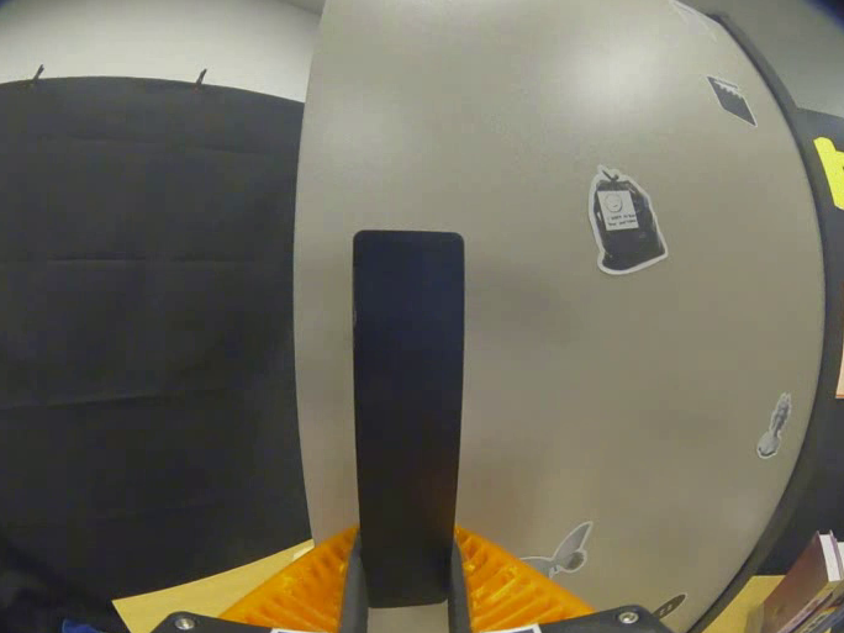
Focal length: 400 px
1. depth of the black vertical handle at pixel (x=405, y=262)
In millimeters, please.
100 mm
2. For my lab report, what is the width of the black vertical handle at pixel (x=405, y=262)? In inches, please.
1.1 in
